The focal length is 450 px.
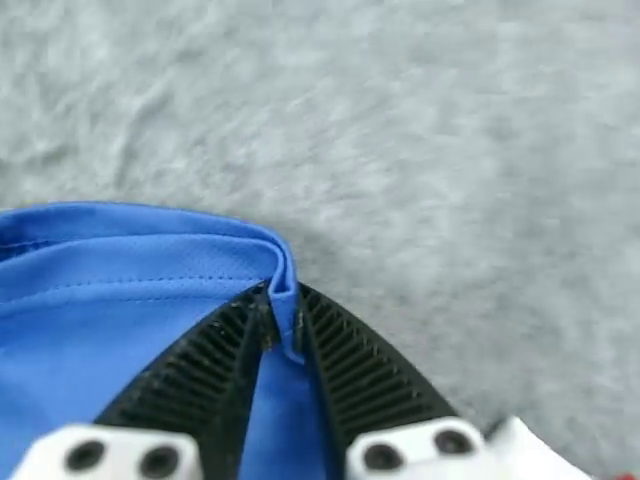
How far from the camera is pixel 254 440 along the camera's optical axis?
0.433ft

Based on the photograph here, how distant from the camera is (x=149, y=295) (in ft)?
0.405

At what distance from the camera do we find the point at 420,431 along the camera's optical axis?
0.077 m

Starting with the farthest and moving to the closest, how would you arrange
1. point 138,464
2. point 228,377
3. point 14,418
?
point 14,418
point 228,377
point 138,464

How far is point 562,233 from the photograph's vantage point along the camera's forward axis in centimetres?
15.2

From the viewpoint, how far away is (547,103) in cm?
14.1

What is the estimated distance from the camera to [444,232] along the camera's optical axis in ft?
0.477

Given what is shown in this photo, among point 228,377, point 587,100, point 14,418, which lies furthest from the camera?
point 587,100

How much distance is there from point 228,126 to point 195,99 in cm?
1.1

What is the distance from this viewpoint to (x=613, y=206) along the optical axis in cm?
15.3

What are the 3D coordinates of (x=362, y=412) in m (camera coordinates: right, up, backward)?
(0.009, -0.034, -0.086)

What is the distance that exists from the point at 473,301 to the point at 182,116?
109 millimetres

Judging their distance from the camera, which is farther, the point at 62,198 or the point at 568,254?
the point at 568,254

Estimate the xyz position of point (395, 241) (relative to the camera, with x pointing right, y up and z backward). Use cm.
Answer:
(2.6, -0.2, -14.4)

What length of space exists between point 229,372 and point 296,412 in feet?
0.141

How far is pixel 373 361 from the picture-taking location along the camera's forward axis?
0.324ft

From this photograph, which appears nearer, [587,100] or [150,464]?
[150,464]

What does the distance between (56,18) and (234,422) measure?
0.359ft

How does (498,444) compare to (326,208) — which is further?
(498,444)

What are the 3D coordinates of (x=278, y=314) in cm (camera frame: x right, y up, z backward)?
(-1.0, -2.2, -12.3)

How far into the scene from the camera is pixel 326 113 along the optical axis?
132mm

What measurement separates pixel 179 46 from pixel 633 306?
0.173 m

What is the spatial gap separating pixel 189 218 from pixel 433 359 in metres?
0.094
